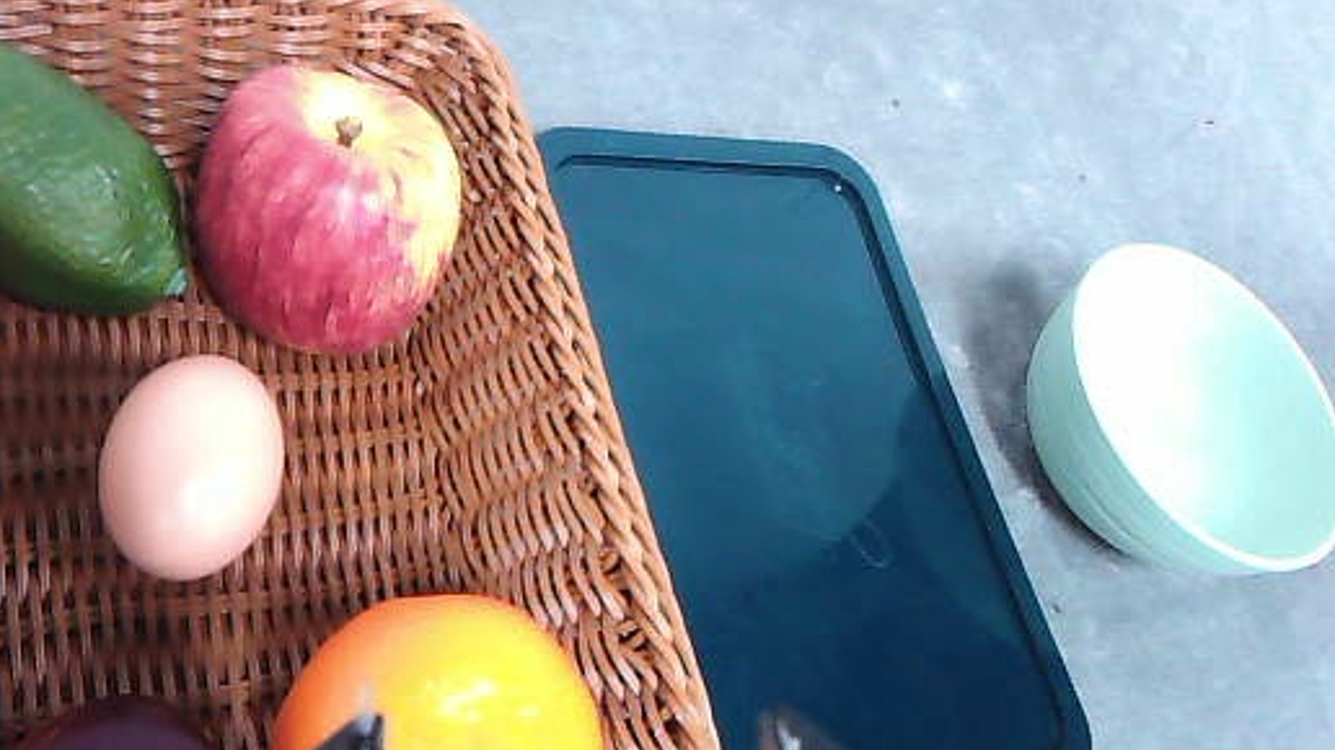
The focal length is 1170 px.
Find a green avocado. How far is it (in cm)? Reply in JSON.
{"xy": [24, 169], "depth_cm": 28.9}
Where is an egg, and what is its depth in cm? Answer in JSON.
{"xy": [192, 466], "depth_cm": 28.5}
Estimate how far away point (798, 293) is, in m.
0.47
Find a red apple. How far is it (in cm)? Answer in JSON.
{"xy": [324, 205], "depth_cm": 30.0}
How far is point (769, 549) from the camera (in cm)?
40.7
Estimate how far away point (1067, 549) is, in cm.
46.9
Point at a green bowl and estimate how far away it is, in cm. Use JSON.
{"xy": [1191, 407], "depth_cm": 54.2}
